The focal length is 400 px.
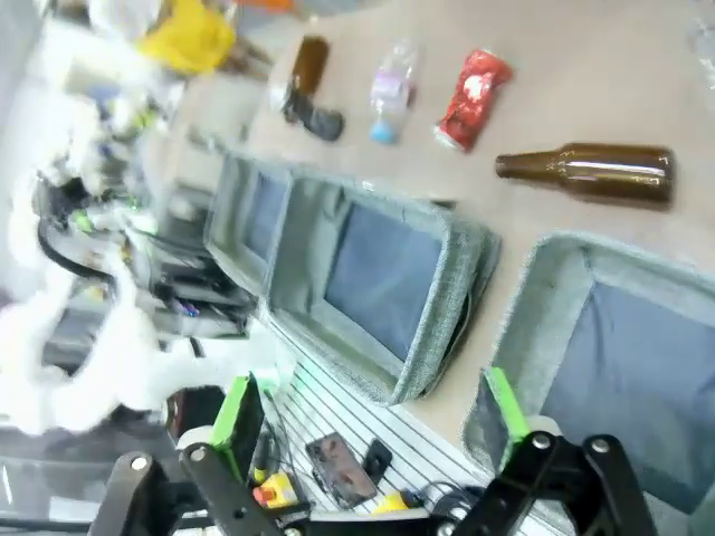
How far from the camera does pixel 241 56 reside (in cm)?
214.1

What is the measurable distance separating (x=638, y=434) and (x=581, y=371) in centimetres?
8.6

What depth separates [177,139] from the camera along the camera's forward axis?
1.991 metres

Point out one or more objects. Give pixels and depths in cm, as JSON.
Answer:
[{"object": "red can", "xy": [473, 98], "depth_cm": 43.9}, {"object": "black can", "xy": [316, 120], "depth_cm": 64.5}, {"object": "Can basket", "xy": [525, 324], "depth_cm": 35.7}]

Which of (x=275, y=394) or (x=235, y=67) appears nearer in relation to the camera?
(x=275, y=394)

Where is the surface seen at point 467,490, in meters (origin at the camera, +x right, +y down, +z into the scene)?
(0.168, 0.330, 0.543)

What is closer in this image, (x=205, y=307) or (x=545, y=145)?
(x=545, y=145)

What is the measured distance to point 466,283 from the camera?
15.78 inches

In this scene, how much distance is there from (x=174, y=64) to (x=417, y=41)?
1.899m

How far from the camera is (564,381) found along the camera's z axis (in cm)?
34.8

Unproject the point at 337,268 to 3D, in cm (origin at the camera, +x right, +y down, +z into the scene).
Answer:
(-3.1, -1.0, 61.9)

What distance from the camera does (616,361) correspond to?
314 mm

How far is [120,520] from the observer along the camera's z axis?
6.6cm

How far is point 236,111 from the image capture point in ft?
7.921

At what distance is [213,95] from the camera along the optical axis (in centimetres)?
227.9

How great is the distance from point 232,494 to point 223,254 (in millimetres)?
774

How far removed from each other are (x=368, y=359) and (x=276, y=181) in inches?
17.65

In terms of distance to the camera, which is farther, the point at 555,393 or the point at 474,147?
the point at 474,147
